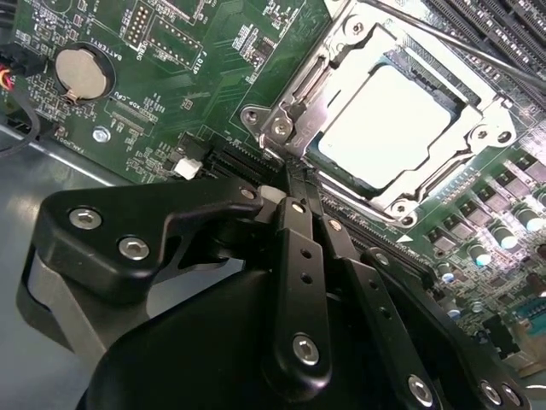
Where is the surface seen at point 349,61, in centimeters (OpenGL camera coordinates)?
(2.9, 5.2, -12.5)

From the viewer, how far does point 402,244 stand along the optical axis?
0.591 ft

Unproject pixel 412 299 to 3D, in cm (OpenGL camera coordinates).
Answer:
(4.3, -2.9, -10.3)

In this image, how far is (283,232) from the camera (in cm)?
9.9

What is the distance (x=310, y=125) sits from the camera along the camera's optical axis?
13.9 centimetres

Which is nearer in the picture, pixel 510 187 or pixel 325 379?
pixel 325 379

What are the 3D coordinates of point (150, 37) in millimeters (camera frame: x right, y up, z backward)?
(-47, 64, -130)

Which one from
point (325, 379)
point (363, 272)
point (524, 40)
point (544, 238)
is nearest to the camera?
point (325, 379)

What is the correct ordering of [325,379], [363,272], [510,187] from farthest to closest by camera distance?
[510,187] → [363,272] → [325,379]

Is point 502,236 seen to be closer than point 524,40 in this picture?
No

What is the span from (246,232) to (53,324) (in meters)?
0.056

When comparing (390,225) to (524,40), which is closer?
(524,40)

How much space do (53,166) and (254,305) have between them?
125 millimetres

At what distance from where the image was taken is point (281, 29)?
4.96 inches

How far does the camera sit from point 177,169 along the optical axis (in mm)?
141

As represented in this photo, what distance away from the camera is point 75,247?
0.065 m

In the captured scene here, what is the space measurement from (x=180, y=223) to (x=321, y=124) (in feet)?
0.251

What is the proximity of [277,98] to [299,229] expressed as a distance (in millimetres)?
61

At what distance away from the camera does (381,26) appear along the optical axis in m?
0.119

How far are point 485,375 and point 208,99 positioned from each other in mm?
131

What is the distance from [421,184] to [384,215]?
23 mm

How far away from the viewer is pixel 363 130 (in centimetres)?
13.8

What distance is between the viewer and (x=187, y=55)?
0.133 m
